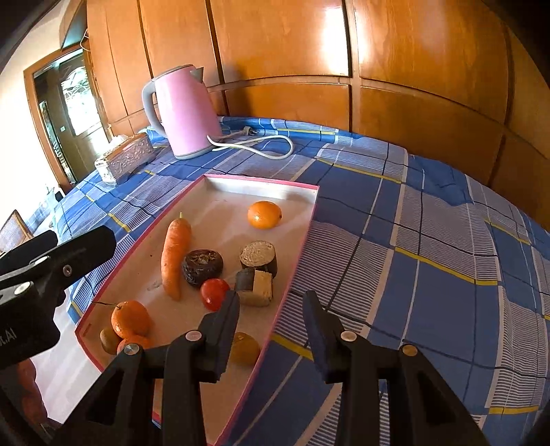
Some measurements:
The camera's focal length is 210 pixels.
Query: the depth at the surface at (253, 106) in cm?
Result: 50.3 centimetres
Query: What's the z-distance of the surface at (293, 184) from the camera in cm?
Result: 27.4 centimetres
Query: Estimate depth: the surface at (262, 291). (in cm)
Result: 16.8 centimetres
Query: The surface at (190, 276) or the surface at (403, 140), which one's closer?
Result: the surface at (190, 276)
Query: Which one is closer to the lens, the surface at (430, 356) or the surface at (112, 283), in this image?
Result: the surface at (430, 356)
